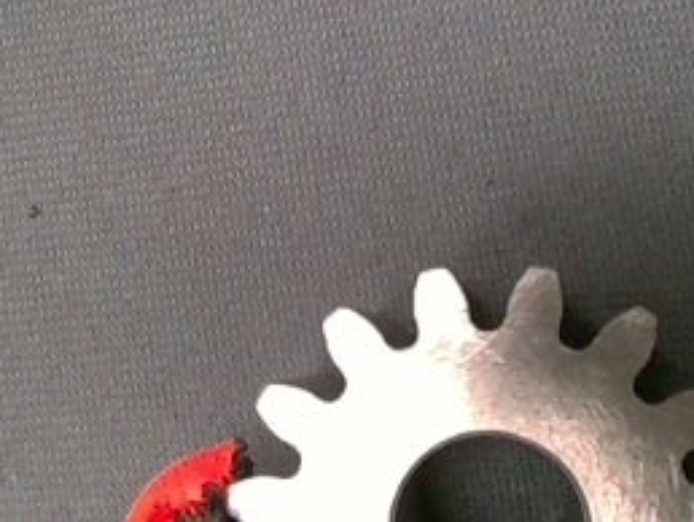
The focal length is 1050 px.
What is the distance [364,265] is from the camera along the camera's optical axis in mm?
106

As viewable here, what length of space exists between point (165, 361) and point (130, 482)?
13 mm

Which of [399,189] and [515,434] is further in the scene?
[399,189]

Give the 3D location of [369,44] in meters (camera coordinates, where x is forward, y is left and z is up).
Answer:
(0.108, -0.002, 0.022)

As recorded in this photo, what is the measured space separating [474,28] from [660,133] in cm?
2.1

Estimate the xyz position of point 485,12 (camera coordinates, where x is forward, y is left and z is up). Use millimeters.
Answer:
(106, -14, 25)

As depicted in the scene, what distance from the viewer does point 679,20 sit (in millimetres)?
103

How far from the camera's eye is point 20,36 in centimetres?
11.5

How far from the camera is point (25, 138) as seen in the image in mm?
114

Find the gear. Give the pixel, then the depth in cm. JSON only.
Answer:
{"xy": [638, 496], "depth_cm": 8.1}

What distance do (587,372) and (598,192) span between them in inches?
0.98

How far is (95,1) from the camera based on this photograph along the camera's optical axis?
0.114 meters

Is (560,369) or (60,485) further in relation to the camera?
(60,485)

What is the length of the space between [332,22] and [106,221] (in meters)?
0.032

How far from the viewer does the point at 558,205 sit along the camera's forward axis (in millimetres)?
103

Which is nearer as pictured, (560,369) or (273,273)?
(560,369)

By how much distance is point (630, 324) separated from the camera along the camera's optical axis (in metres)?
0.086

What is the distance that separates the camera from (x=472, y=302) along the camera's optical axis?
103 millimetres
